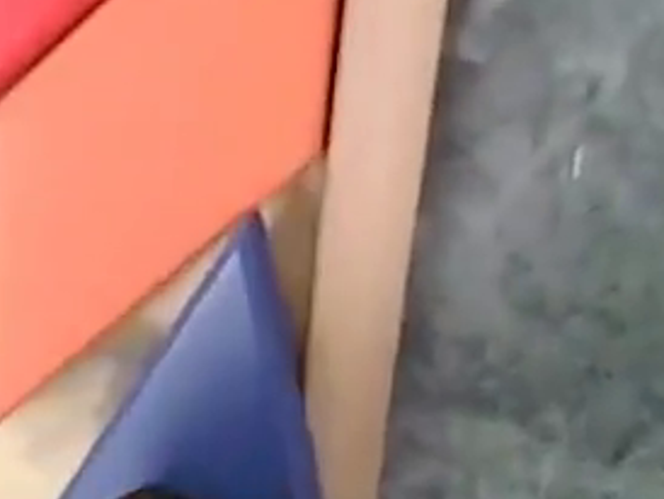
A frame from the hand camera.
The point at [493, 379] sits 13.8 cm from the camera.
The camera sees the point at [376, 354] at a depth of 12.7 cm.
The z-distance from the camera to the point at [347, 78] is 11.8 cm.
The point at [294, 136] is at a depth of 12.0 cm.
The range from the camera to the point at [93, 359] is 13.2 cm.
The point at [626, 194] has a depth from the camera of 13.2 cm.
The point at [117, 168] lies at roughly 11.9 cm from the camera.
